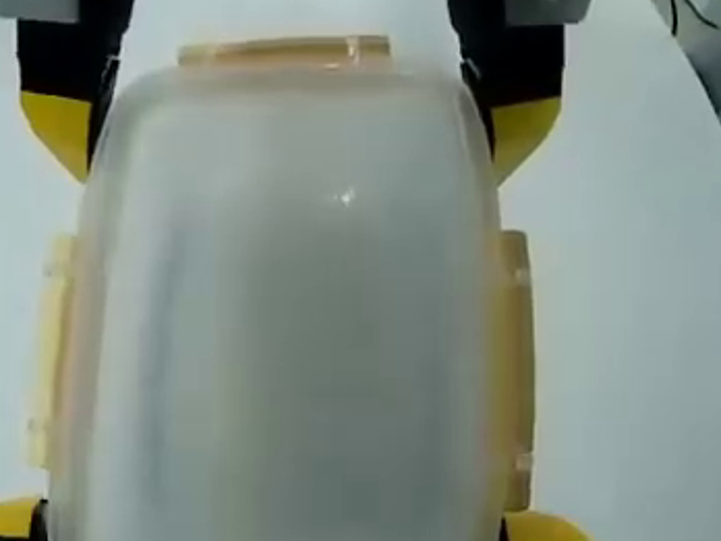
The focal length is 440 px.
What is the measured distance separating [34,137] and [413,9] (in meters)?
0.237

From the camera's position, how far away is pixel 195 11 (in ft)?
0.742

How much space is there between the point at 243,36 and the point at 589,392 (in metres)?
0.249

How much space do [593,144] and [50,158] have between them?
0.292 m

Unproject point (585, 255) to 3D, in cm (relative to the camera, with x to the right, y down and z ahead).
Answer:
(10.4, -0.8, 18.3)

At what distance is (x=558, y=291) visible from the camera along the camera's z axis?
0.178 metres

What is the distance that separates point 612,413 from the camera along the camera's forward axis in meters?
0.163

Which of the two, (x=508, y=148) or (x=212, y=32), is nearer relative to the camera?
(x=508, y=148)

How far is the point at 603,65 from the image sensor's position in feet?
0.731

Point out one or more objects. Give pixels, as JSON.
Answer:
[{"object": "clear plastic food container", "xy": [280, 384]}]

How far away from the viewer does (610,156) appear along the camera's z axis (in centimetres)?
20.1

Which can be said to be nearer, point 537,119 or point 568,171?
point 537,119

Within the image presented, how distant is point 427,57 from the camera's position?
0.701ft

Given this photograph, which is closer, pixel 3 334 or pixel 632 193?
pixel 3 334

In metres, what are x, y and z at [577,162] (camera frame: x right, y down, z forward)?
(0.111, -0.055, 0.198)

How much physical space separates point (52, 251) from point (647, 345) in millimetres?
288

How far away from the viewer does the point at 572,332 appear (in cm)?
17.2

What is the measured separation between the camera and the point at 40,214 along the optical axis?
183 mm
